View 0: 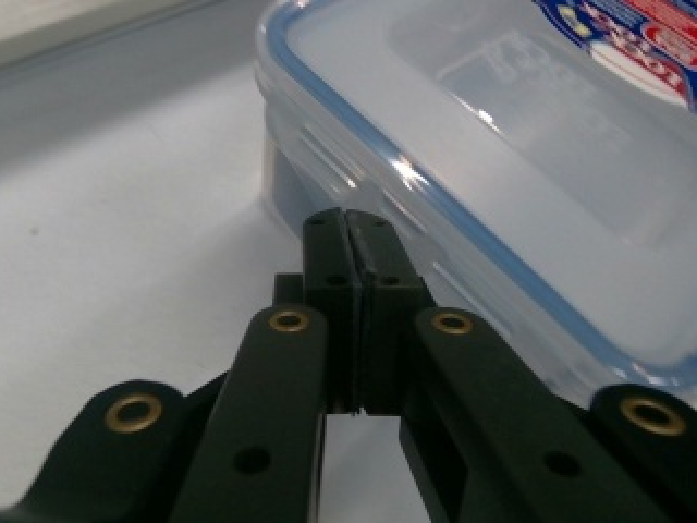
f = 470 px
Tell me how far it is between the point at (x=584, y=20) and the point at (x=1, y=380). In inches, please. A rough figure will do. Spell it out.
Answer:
seven inches
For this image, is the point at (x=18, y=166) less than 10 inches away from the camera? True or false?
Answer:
true
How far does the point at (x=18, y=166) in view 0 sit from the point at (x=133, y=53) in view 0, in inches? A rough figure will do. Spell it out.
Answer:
three inches
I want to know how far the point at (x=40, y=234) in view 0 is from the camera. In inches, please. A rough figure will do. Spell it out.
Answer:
six inches
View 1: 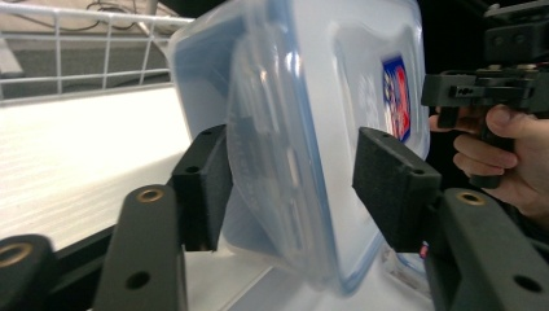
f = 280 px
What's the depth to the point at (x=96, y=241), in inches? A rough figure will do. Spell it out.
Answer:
three inches
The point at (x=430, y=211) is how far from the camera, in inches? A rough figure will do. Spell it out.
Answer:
three inches
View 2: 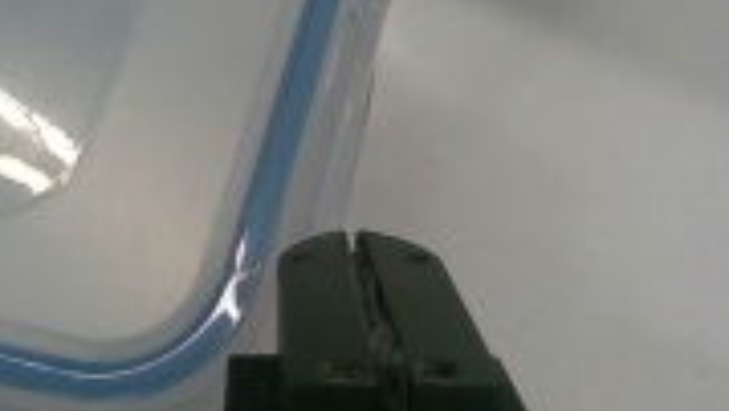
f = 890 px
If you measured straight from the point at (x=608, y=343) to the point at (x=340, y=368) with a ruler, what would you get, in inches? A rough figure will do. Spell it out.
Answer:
four inches
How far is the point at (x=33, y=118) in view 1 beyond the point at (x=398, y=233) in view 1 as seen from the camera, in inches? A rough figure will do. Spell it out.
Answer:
eleven inches
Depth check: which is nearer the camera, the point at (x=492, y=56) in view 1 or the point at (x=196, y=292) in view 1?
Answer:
the point at (x=492, y=56) in view 1
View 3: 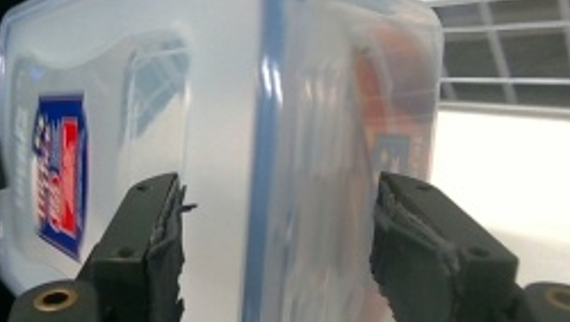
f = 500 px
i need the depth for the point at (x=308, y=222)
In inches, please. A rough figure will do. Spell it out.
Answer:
four inches
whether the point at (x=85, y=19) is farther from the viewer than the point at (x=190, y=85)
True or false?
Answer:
true
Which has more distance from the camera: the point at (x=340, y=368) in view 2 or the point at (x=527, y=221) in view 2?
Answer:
the point at (x=527, y=221) in view 2
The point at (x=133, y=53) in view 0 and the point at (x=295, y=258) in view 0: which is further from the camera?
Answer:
the point at (x=133, y=53) in view 0
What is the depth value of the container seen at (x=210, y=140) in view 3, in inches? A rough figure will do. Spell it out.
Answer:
four inches
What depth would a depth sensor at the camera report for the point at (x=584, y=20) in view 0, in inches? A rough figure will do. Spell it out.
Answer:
five inches
